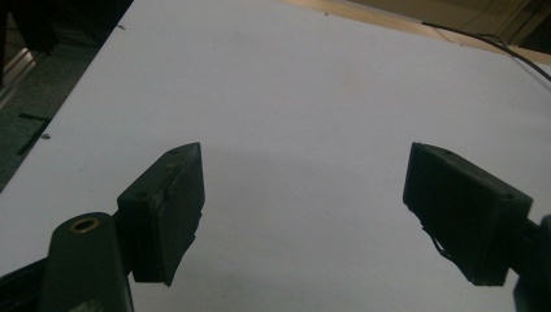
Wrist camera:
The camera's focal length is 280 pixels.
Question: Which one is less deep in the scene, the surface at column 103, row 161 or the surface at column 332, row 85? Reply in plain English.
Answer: It looks like the surface at column 103, row 161 is nearer.

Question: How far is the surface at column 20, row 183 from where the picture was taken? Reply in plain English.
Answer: Roughly 129 mm from the viewpoint.

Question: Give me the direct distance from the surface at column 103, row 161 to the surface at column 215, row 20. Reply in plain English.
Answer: It's about 199 mm.

